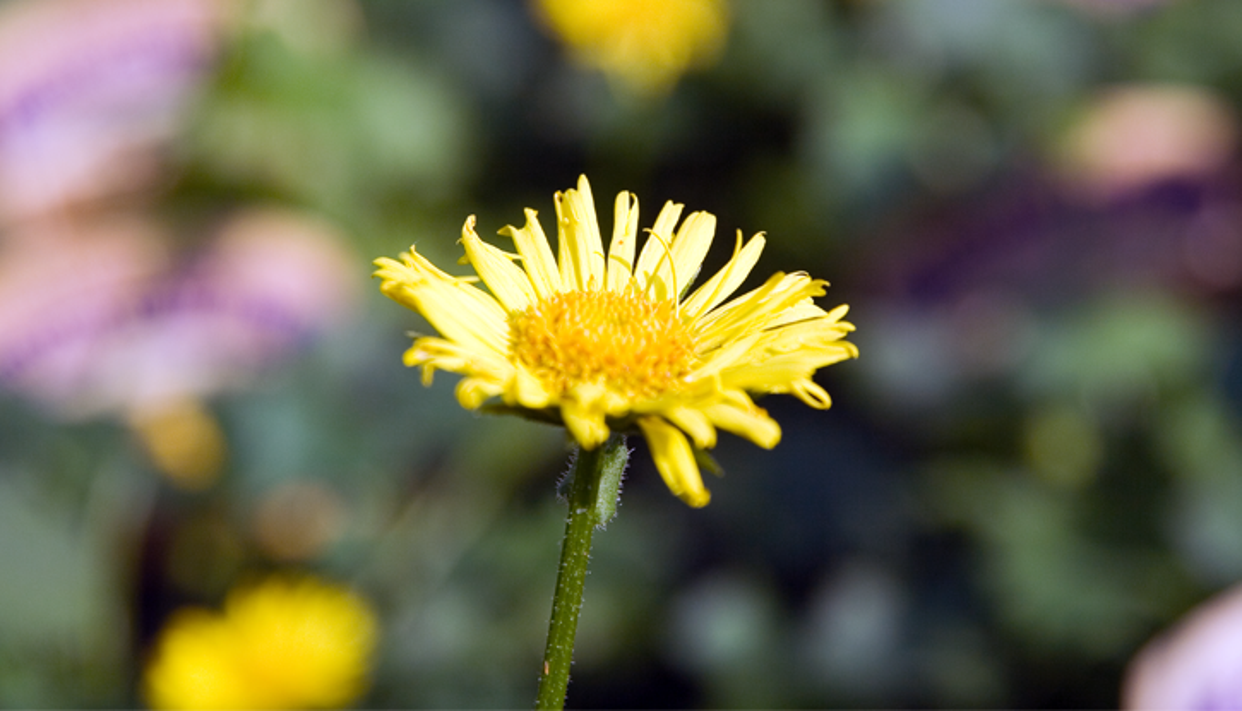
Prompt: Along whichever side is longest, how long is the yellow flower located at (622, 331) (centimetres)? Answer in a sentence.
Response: The length of the yellow flower located at (622, 331) is about 4.4 centimeters.

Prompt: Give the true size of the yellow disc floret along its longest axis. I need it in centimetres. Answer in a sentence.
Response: Physically, the yellow disc floret is about 1.7 centimeters in length.

